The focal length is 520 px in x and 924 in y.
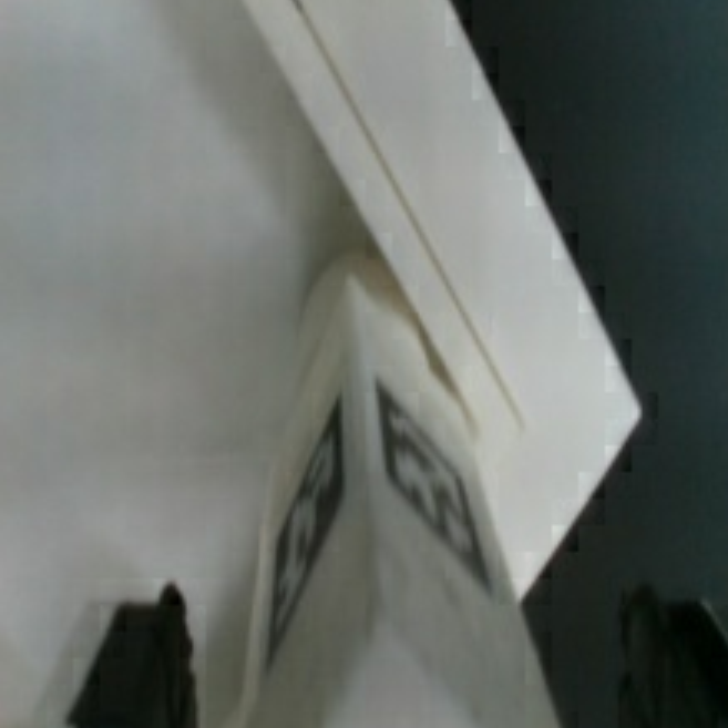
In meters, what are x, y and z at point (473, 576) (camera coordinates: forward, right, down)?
(0.074, 0.015, 0.017)

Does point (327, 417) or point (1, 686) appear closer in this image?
point (327, 417)

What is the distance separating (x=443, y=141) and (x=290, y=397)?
0.060 metres

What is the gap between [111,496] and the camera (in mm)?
146

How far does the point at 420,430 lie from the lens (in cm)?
9.1

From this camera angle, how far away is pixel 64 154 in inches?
5.01

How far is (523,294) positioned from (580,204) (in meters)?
0.038

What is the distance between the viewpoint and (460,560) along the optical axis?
7.3 centimetres

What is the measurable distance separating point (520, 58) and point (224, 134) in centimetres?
7.4

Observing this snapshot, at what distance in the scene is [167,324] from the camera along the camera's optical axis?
0.137m

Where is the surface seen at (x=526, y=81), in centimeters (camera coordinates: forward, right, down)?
(13.2, 4.1, -4.0)

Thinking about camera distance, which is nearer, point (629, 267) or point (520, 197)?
point (520, 197)

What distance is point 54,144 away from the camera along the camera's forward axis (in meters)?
0.127

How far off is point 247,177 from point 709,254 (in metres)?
0.126

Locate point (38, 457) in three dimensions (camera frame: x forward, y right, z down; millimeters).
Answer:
(142, -87, 14)

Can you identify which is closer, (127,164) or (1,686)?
(127,164)

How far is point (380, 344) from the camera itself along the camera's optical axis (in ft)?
0.330

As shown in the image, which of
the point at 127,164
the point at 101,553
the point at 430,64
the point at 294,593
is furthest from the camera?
the point at 101,553

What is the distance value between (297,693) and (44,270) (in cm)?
10.7

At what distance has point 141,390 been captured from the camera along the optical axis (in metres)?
0.140

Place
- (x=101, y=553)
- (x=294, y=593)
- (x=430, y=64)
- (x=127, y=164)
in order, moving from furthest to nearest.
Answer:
1. (x=101, y=553)
2. (x=127, y=164)
3. (x=430, y=64)
4. (x=294, y=593)

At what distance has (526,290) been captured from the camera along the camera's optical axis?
11.3 cm

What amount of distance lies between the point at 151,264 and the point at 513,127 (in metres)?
0.094
